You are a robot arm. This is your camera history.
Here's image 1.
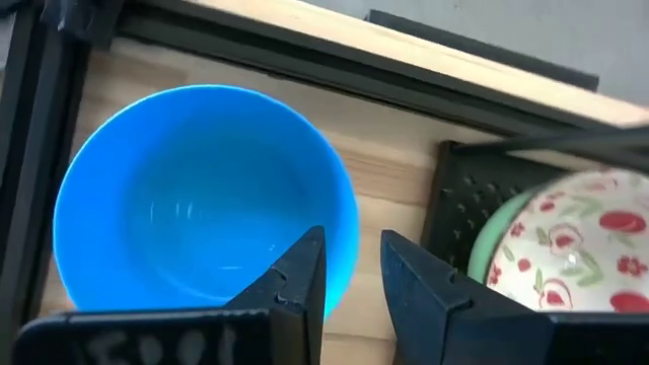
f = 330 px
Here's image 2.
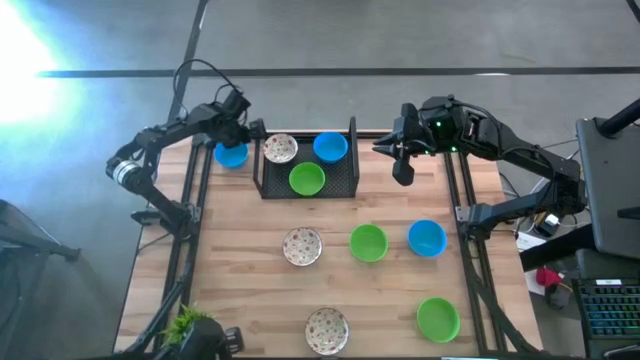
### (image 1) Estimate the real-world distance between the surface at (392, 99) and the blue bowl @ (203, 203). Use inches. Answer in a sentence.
The blue bowl @ (203, 203) lies at a distance from the surface at (392, 99) of about 4 inches.

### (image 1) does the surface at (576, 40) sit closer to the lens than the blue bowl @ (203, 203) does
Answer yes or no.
no

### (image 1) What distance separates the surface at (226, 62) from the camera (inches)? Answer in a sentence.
The distance between the lens and the surface at (226, 62) is 7 inches.

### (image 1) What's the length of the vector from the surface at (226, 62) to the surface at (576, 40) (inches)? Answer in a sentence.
Taking depth into account, the surface at (226, 62) and the surface at (576, 40) are 53 inches apart.

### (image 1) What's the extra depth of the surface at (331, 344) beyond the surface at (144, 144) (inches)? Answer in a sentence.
Depth-wise, the surface at (331, 344) exceeds the surface at (144, 144) by 2 inches.

